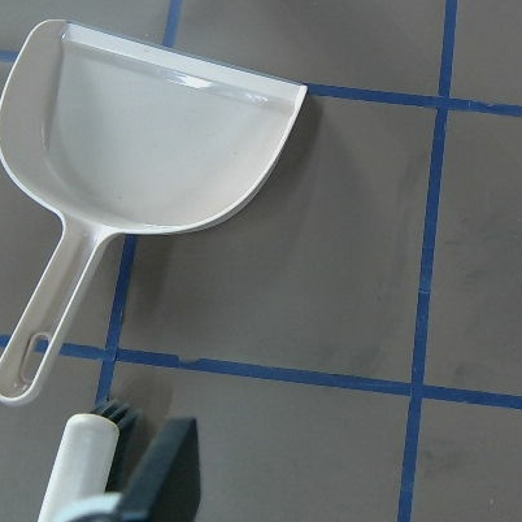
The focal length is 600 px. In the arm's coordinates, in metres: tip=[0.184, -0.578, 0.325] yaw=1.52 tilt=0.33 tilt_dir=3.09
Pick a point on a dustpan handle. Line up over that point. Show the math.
Dustpan handle: pixel (17, 378)
Spot straight below the gripper: (353, 378)
Error right in the picture ≈ -0.230 m
Error up in the picture ≈ 0.006 m
Picture right, in the arm's axes = (cos(yaw), sin(yaw)) = (cos(1.52), sin(1.52)) = (0.051, 0.999)
Picture up, in the arm's axes = (-sin(yaw), cos(yaw)) = (-0.999, 0.051)
Move = error right * picture right + error up * picture up = -0.230 * (0.051, 0.999) + 0.006 * (-0.999, 0.051) = (-0.018, -0.229) m
Goal = tip + move = (0.184, -0.578) + (-0.018, -0.229) = (0.166, -0.807) m
Length of the move = sqrt((-0.018)^2 + (-0.229)^2) = 0.230 m
Lined up already (within 0.02 m)? 0.230 >= 0.02, so no
